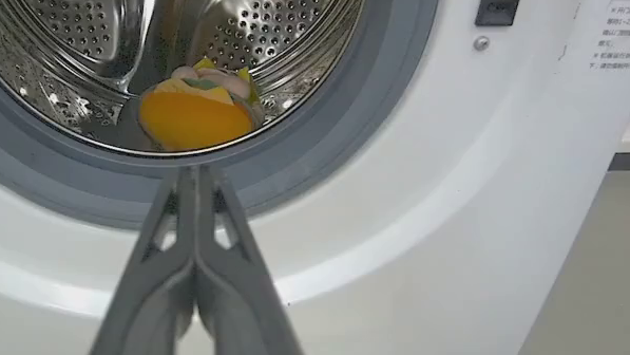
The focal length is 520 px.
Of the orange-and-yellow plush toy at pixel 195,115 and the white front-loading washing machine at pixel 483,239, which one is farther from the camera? The orange-and-yellow plush toy is further.
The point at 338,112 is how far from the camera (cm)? Somewhere near 36.0 cm.
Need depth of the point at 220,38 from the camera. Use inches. I'd estimate 25.1 in.
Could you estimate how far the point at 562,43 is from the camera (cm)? It's 32.8 cm away.
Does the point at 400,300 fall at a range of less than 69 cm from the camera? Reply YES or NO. YES
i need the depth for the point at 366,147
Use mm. 373 mm or so.
